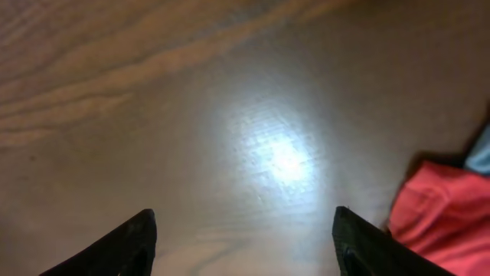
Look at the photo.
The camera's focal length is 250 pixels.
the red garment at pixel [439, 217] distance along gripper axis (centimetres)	7.0
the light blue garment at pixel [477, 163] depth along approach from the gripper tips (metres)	0.070
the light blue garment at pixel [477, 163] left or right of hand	right
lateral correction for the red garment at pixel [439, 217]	right
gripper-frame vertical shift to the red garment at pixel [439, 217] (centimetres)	5.8 down
